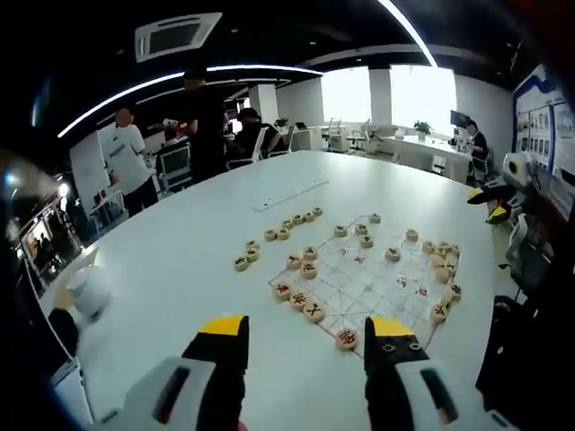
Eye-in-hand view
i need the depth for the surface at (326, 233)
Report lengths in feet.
Depth: 1.3 ft.
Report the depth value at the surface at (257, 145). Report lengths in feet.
Close to 5.9 ft.
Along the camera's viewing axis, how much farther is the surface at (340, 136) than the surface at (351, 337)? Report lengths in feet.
12.3 ft behind.
